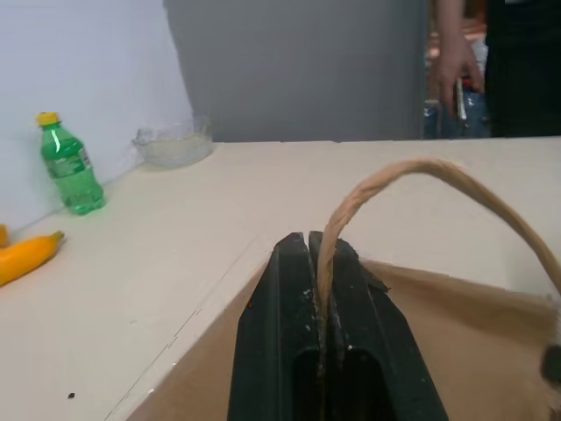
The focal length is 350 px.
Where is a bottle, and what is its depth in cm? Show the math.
Position in the image: (63, 151)
Edge pixels: (46, 112), (88, 211)
Apparent span = sqrt((88 - 46)^2 + (211 - 112)^2) = 108 px
Actual span ≈ 16.0 cm
Distance = focal length * actual span / apparent span = 350 * 16.0 / 108 = 51.9 cm
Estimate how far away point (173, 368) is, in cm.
26.2
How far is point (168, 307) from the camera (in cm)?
32.7
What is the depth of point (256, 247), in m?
0.392
